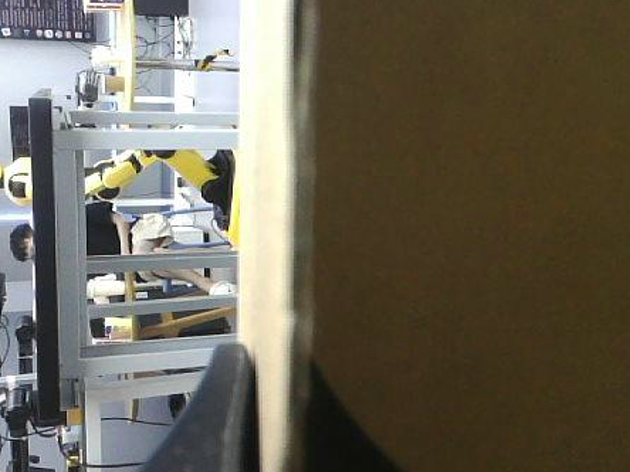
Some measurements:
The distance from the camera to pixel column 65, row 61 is 16.2 ft.
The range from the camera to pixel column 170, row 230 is 14.0 ft.
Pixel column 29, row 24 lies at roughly 15.7 ft from the camera.
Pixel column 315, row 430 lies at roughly 0.3 ft from the camera.
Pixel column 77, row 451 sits 7.1 ft from the camera.
